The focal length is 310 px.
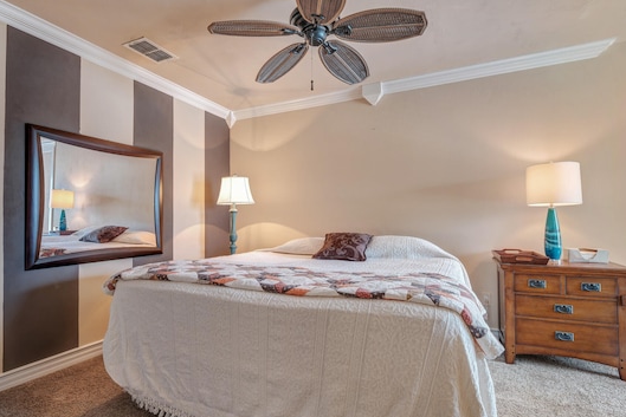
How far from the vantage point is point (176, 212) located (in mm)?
3130

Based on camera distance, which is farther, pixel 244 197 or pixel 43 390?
pixel 244 197

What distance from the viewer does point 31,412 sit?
5.13ft

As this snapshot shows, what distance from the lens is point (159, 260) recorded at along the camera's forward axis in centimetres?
292

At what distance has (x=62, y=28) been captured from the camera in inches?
82.3

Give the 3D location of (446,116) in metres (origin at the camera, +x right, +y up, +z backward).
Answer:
(1.23, 0.86, -3.05)

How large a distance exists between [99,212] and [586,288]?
11.8ft

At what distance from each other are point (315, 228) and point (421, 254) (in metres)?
1.22

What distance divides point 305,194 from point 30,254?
2.43m

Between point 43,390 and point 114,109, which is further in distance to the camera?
point 114,109

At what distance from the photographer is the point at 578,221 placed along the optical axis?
8.79 ft

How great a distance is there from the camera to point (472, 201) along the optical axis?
2.93 meters

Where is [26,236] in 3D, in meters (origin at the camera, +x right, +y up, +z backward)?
(-1.88, -0.19, -1.91)

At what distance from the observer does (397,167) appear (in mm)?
3183

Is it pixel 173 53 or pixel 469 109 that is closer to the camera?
pixel 173 53

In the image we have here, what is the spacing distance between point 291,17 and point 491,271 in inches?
101

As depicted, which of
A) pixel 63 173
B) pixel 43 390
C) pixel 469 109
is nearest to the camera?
pixel 43 390

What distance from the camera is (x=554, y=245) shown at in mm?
2426

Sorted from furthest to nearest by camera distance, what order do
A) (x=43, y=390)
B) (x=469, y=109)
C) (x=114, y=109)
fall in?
(x=469, y=109), (x=114, y=109), (x=43, y=390)

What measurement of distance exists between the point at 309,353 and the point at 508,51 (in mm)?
2836

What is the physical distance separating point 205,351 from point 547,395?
1.99 metres

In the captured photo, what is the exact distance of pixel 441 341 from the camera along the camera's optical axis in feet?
3.56

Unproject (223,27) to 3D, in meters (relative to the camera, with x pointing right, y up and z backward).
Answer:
(-0.49, 0.97, -1.66)
